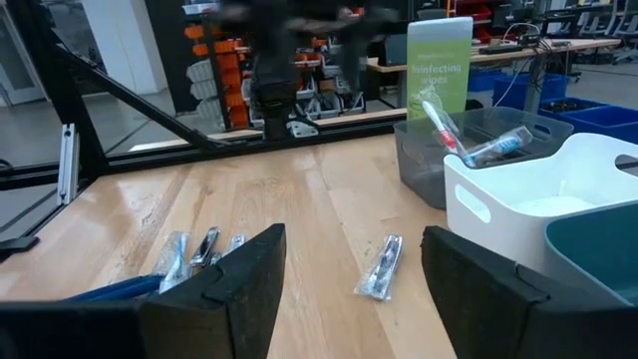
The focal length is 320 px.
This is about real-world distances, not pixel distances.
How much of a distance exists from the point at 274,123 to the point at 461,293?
0.603 meters

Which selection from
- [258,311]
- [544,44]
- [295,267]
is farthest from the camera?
[544,44]

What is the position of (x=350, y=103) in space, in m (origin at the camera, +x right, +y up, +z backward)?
(0.209, 0.555, -2.283)

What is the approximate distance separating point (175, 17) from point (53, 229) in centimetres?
357.0

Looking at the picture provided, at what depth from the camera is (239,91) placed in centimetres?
250.3

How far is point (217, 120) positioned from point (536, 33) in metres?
2.606

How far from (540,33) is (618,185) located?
286.5 centimetres

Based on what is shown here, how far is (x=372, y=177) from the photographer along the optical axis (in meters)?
0.513

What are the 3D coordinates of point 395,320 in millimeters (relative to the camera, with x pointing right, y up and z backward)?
(62, -115, -267)

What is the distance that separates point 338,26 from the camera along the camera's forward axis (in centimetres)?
32.4

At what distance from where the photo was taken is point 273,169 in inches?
22.86

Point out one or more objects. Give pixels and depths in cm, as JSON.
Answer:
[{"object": "slim silvery packet", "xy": [382, 264], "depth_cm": 32.7}, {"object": "pale-green wipes canister", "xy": [438, 69], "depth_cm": 54.9}, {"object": "grey bin", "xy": [469, 150], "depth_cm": 42.7}, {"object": "teal bin", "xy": [598, 253], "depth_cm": 25.0}, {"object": "dark blue razor handle", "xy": [119, 289], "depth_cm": 31.2}, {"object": "pale wooden tabletop", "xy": [298, 215], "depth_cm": 42.9}]

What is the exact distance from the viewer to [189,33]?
8.022 feet

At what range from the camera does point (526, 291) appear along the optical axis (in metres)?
0.062

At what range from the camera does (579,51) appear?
2.350m

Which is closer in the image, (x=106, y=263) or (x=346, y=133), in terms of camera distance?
(x=106, y=263)

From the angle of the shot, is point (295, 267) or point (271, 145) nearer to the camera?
point (295, 267)

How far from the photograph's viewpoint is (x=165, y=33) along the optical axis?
341.8cm
